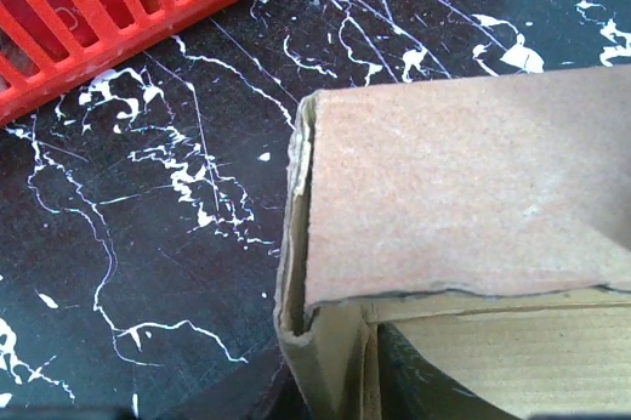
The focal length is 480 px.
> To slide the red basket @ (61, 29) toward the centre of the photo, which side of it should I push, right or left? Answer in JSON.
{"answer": "left"}
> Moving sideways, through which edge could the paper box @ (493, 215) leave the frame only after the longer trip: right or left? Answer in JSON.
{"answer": "left"}
